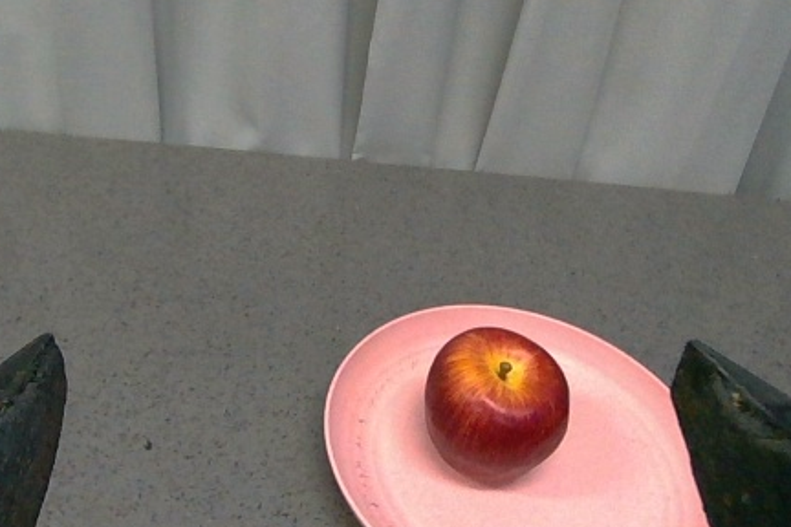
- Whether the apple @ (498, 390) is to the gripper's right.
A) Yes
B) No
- A)
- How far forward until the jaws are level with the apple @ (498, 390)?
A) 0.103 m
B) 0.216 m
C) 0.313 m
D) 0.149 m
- B)
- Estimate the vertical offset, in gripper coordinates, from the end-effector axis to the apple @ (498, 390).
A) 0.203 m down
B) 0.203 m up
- A)
